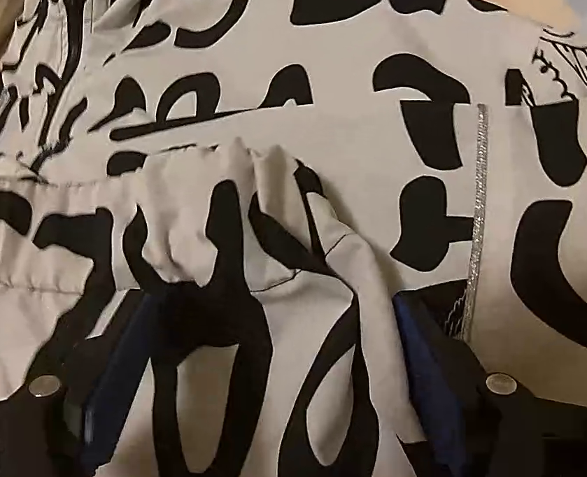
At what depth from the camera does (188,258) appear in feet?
0.435

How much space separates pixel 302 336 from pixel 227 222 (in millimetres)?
42

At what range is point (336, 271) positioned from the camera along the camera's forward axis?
119 millimetres

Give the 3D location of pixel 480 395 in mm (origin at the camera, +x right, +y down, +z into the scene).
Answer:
(36, 31, 74)

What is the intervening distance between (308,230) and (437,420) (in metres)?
0.067

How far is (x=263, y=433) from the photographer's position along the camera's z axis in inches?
4.23

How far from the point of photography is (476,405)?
0.072 m

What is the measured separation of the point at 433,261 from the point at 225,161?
72 millimetres

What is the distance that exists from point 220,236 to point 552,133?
11.0 centimetres

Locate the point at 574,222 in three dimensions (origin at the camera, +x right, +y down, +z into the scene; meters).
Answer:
(0.082, -0.002, 0.106)

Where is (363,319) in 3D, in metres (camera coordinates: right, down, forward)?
(0.018, 0.021, 0.108)

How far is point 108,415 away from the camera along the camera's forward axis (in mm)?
77

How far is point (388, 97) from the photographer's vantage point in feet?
0.475

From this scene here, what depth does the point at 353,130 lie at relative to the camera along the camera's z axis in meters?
0.144

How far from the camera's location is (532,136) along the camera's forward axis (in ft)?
0.390

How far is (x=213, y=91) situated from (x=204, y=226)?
82 mm

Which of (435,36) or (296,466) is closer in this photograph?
(296,466)

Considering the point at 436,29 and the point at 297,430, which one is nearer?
the point at 297,430

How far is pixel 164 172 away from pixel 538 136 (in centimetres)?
12.9

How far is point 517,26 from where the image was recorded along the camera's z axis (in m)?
0.134
